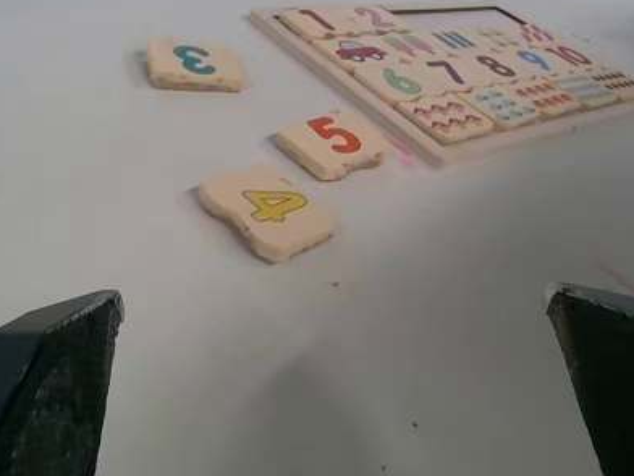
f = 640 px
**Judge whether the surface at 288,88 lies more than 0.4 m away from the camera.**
No.

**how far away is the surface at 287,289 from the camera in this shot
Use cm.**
17 cm.

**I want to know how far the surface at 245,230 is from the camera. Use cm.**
17 cm.

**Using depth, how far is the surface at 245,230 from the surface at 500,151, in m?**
0.13 m.

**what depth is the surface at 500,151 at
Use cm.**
26 cm.

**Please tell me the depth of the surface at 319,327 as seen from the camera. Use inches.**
6 in.

